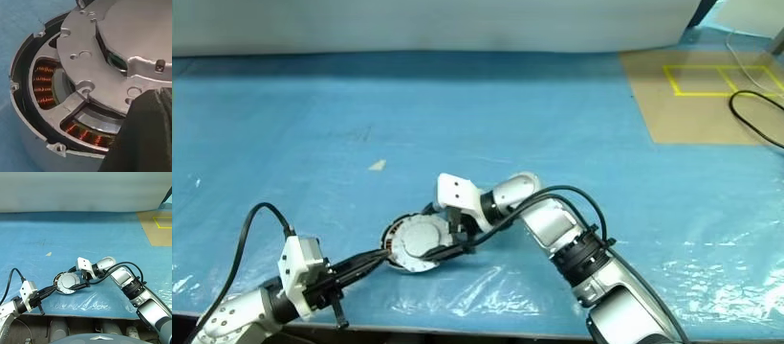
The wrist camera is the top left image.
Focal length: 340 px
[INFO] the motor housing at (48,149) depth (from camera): 12 cm
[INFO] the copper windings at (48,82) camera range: 14 cm
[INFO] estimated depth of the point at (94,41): 14 cm
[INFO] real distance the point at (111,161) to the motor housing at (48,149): 6 cm
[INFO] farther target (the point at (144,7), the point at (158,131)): the point at (144,7)
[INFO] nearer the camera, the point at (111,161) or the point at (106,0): the point at (111,161)
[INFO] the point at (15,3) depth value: 25 cm
